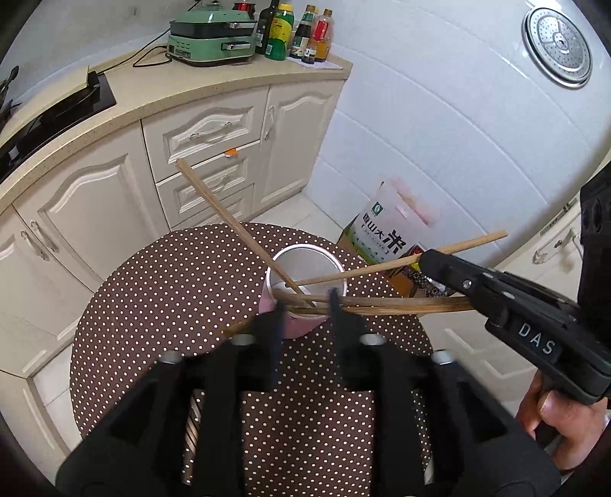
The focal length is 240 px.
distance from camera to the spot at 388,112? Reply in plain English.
Around 79.7 cm.
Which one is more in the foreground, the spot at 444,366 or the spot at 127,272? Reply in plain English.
The spot at 444,366 is nearer the lens.
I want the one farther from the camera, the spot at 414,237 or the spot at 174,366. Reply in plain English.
The more distant is the spot at 414,237.
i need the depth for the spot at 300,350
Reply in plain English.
That's 27.5 cm.
